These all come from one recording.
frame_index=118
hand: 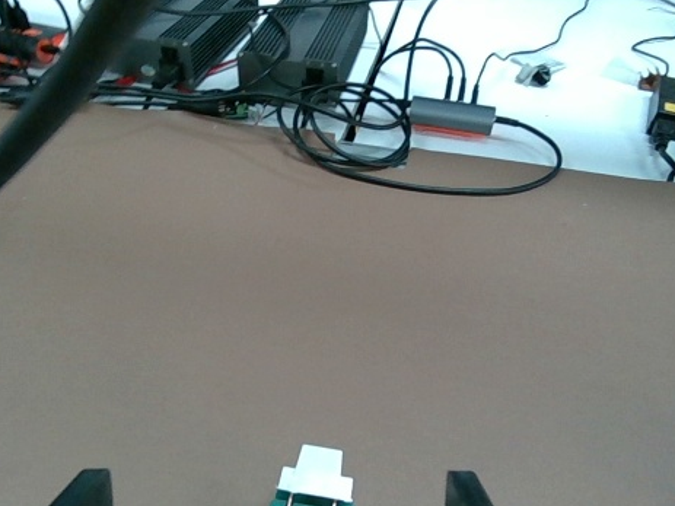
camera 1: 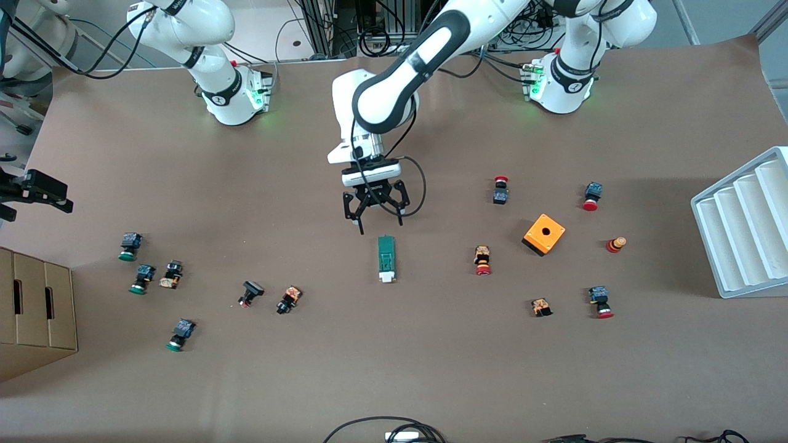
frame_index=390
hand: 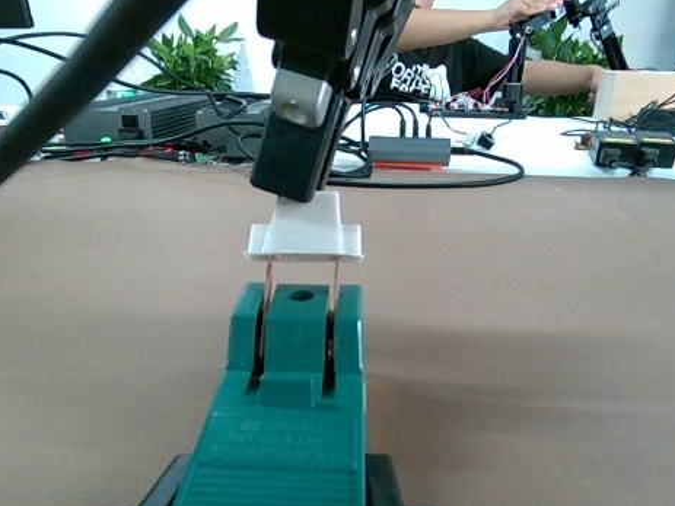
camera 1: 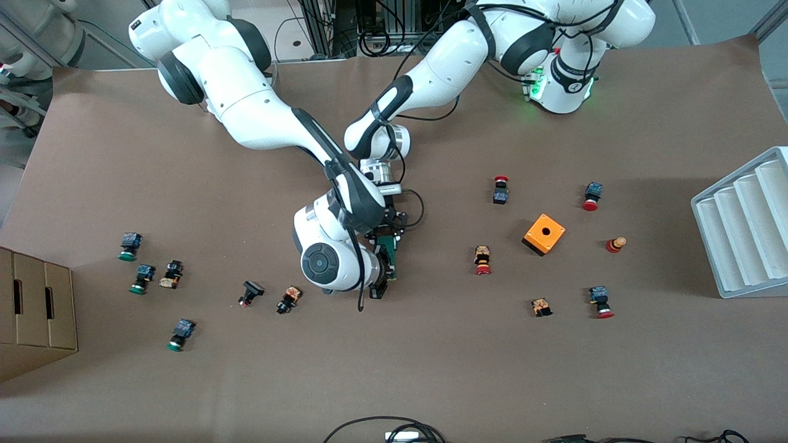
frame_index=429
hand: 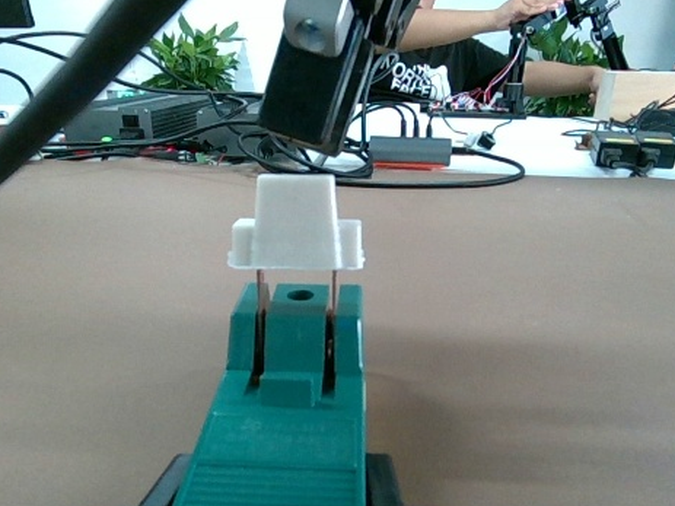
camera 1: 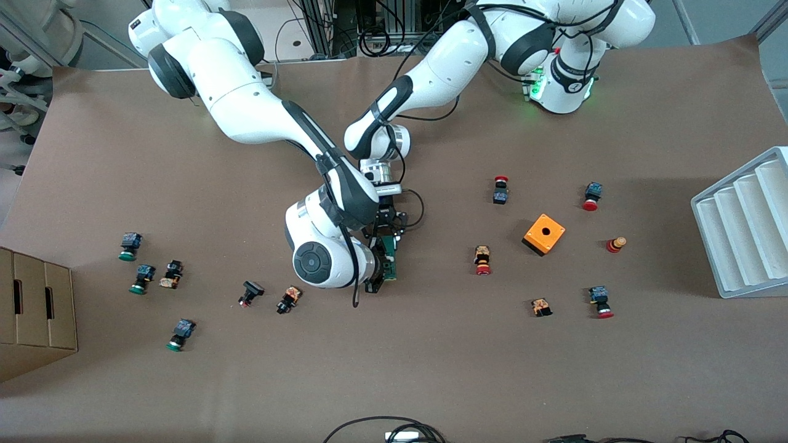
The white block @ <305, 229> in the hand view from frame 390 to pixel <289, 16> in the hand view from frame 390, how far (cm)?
6.4 centimeters

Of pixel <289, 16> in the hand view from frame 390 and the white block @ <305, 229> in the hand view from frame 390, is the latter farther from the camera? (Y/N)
Y

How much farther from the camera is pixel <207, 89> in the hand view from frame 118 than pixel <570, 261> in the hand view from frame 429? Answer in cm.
30.6 centimeters

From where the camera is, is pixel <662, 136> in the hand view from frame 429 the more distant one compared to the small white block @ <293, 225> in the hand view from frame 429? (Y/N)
Y

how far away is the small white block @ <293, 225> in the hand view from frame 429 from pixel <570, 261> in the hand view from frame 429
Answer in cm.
25.0 centimeters

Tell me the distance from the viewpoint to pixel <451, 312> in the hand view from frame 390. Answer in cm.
28.9 centimeters

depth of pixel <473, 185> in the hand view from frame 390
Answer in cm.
54.9 centimeters

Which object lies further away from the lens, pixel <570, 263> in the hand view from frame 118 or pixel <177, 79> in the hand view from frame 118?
pixel <177, 79> in the hand view from frame 118

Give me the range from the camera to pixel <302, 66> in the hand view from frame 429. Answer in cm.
20.4 centimeters

